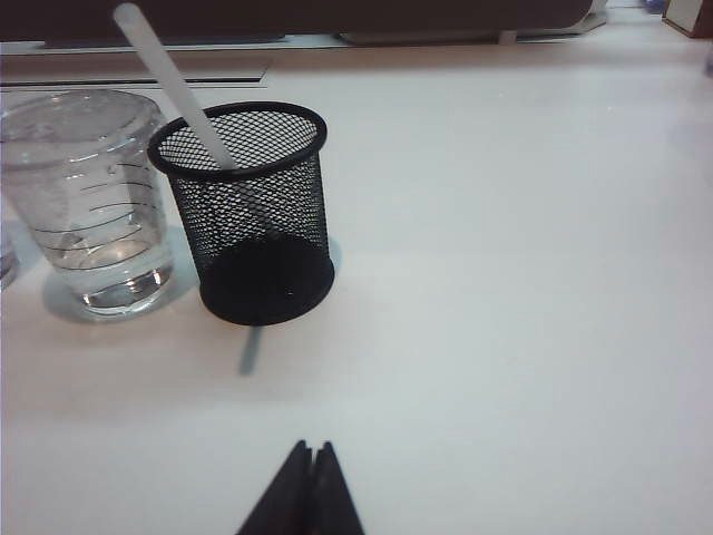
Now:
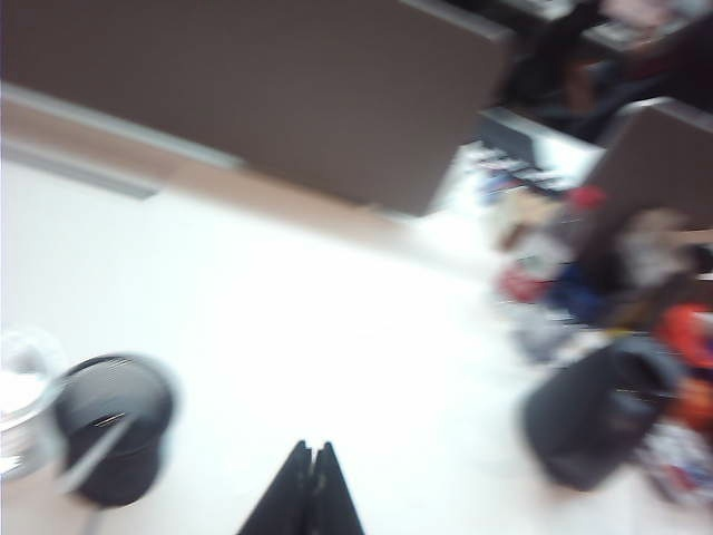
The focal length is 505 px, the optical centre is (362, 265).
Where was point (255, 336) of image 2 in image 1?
[411, 152]
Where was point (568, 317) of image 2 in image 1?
out of view
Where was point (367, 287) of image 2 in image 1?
[536, 94]
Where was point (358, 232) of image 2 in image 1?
[501, 60]
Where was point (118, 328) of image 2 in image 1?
hidden
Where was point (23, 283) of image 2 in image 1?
hidden
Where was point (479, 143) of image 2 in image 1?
out of view
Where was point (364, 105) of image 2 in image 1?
out of view
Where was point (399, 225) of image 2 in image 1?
[551, 46]
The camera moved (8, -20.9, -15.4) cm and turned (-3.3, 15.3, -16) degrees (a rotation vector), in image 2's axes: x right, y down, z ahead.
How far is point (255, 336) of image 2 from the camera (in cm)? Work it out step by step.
Match in image 1: (411, 152)
Lens distortion: small
Corrected for the turn = (411, 152) rotated by (3.3, -15.3, 16) degrees = (311, 120)
Disparity in y = 120 - 336 = -216 px
Pixels from centre = 120 - 265 = -145 px
Depth = (focal length × move down - pixels from centre × move ahead) / disparity = (505 × (-20.9) - (-145) × (-15.4)) / (-216) = (-10554.5 - 2233) / (-216) = -12787.5 / (-216) = 59.2 cm
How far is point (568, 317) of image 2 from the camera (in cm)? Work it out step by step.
Match in image 1: out of view, so can't triangulate
Depth ≈ 77.6 cm
